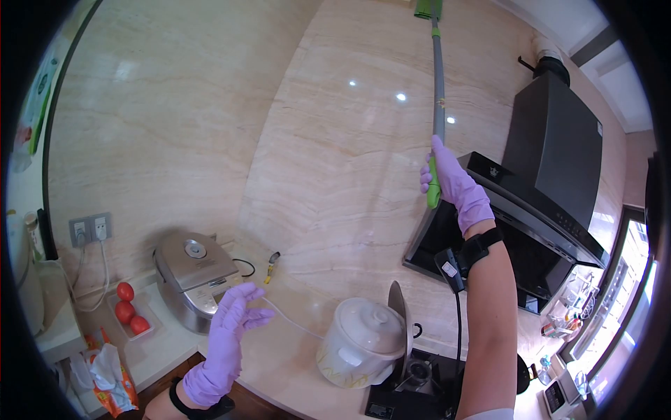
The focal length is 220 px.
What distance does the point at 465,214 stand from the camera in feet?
0.920

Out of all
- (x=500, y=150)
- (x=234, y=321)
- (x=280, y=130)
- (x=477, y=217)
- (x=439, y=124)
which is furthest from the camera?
(x=280, y=130)

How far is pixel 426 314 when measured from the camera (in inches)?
33.21

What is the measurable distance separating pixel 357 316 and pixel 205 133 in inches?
33.05

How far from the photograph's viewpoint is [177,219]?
0.686 metres

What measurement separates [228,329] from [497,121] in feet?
3.538

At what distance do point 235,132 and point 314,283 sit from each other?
2.615ft

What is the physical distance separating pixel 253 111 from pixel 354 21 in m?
0.690

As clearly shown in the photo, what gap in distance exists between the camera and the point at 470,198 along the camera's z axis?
0.266 m

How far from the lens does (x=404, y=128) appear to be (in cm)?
81.9

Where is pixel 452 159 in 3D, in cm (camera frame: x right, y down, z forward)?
(20.2, -8.0, 32.2)

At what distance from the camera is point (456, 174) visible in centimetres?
29.9

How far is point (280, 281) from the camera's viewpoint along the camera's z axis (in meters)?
1.002

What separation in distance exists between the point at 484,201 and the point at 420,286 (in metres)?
0.709

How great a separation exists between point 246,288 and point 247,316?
51 millimetres

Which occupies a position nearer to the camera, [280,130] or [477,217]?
[477,217]

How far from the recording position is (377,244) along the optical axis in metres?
0.893

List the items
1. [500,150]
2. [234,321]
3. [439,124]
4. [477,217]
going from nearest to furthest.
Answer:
[234,321], [477,217], [439,124], [500,150]

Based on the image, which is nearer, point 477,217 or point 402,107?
point 477,217

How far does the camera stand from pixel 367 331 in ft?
1.814

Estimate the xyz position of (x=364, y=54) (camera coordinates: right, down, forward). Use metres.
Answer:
(0.138, -0.700, 0.808)

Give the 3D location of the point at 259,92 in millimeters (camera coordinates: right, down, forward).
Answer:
(-348, -526, 853)

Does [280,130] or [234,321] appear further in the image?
[280,130]
